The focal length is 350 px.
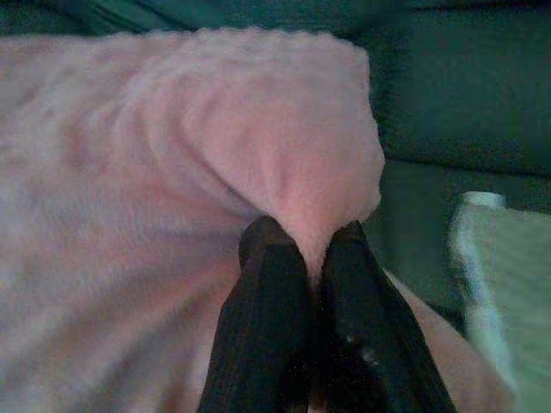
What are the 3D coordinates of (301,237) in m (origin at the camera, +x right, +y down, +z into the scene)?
(0.005, 0.007, 0.074)

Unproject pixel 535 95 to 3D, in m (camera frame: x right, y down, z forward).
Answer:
(0.379, -0.161, 0.506)

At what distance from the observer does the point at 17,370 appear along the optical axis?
76 mm

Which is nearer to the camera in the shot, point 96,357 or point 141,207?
point 96,357

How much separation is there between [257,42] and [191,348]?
0.147m

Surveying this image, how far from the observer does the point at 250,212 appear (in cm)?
9.7

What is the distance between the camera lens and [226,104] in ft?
0.341

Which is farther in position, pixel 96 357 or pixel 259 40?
pixel 259 40

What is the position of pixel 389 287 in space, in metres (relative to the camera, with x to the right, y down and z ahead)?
(0.022, 0.016, 0.067)

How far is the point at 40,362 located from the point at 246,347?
2.11 inches

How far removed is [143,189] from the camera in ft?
0.337

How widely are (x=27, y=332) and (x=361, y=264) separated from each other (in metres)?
0.078

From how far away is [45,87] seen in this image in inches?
5.80

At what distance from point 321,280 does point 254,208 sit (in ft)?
0.106

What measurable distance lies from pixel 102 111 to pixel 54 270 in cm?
6.1

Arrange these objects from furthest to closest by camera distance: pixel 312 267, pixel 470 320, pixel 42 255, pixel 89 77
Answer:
pixel 470 320
pixel 89 77
pixel 42 255
pixel 312 267

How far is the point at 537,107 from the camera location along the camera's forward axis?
1.670ft

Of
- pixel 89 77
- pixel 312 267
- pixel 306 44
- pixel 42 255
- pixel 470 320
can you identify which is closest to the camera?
pixel 312 267

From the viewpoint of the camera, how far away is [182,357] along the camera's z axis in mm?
84

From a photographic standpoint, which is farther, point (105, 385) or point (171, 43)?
point (171, 43)

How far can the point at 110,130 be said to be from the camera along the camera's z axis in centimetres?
11.5

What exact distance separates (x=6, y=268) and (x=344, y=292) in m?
0.087

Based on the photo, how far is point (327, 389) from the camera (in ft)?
0.228
